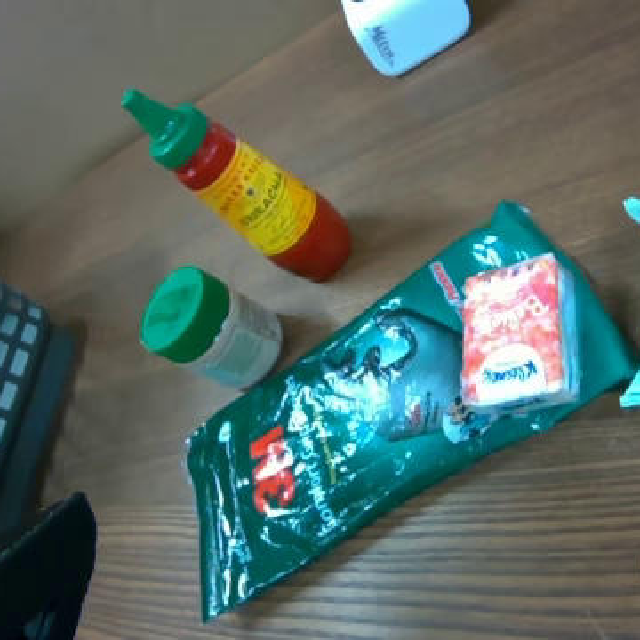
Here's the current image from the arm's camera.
Operator: What's the minimum gripper opening that fits around the sriracha bottle near 280,214? No need to be exact.
Robot: Looks like 2 in.
Operator: How much length does the sriracha bottle near 280,214 have? No need to be exact.
Robot: close to 7 in
Operator: What's the range from the camera to the green pouch? No need to be exact.
Robot: I'd say 14 in.
